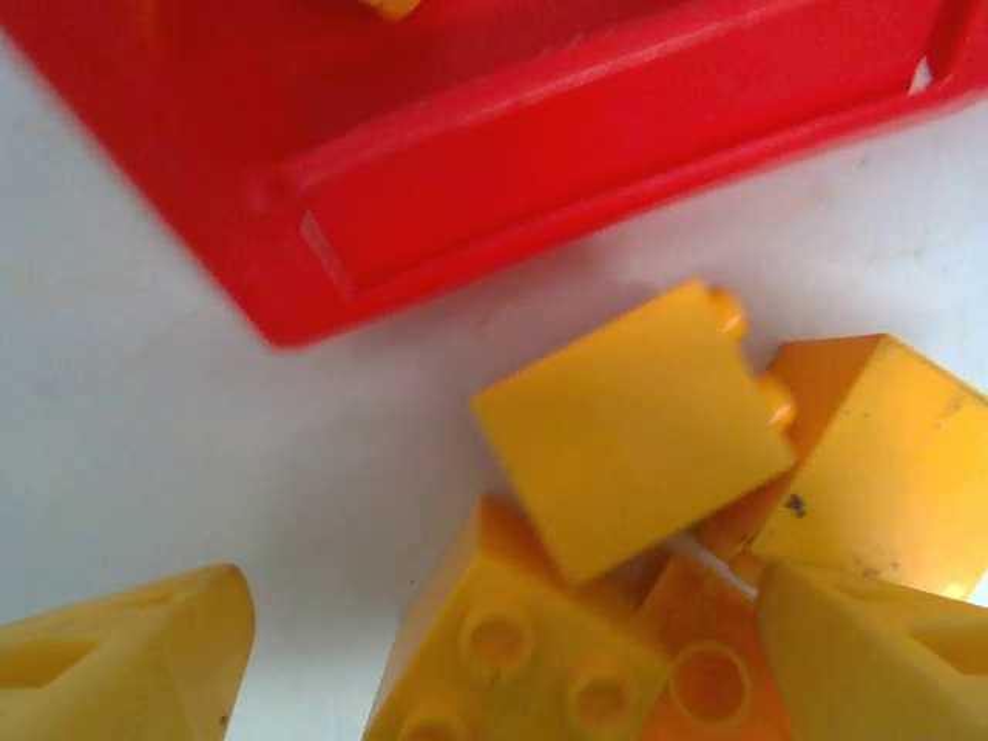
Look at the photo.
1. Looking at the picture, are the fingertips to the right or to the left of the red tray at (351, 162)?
right
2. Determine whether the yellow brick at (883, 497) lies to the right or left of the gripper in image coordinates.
right
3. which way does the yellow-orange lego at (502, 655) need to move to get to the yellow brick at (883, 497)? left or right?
right
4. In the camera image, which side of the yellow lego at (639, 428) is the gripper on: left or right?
left
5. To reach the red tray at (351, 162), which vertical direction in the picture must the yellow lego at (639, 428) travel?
up
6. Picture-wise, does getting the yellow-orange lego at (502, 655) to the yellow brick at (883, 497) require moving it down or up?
up
